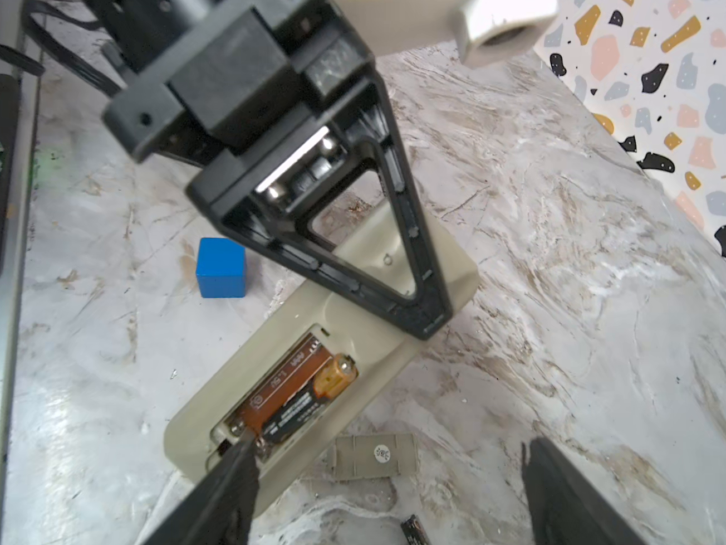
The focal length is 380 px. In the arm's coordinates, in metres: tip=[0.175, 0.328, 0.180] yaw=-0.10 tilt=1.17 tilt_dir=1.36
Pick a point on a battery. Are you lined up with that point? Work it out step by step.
Battery: pixel (414, 532)
Where the gripper would land, going straight down: (316, 526)
Gap right in the picture ≈ 0.058 m
Gap up in the picture ≈ -0.003 m
Picture right, in the arm's axes = (cos(yaw), sin(yaw)) = (cos(-0.10), sin(-0.10)) = (0.995, -0.100)
Picture up, in the arm's axes = (-sin(yaw), cos(yaw)) = (0.100, 0.995)
Move = gap right × picture right + gap up × picture up = 0.058 × (0.995, -0.100) + (-0.003) × (0.100, 0.995) = (0.057, -0.009) m
New position = tip + move = (0.175, 0.328) + (0.057, -0.009) = (0.232, 0.319) m
Length of the move = √(0.057² + (-0.009)²) = 0.058 m
Lined up (within 0.02 m)? 0.058 ≥ 0.02, so no
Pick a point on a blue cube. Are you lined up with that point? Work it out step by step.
Blue cube: pixel (221, 256)
Where the gripper would land, going straight down: (316, 526)
Gap right in the picture ≈ -0.087 m
Gap up in the picture ≈ 0.142 m
Picture right, in the arm's axes = (cos(yaw), sin(yaw)) = (cos(-0.10), sin(-0.10)) = (0.995, -0.100)
Picture up, in the arm's axes = (-sin(yaw), cos(yaw)) = (0.100, 0.995)
Move = gap right × picture right + gap up × picture up = -0.087 × (0.995, -0.100) + 0.142 × (0.100, 0.995) = (-0.072, 0.150) m
New position = tip + move = (0.175, 0.328) + (-0.072, 0.150) = (0.103, 0.478) m
Length of the move = √((-0.072)² + 0.150²) = 0.166 m
Lined up (within 0.02 m)? 0.166 ≥ 0.02, so no
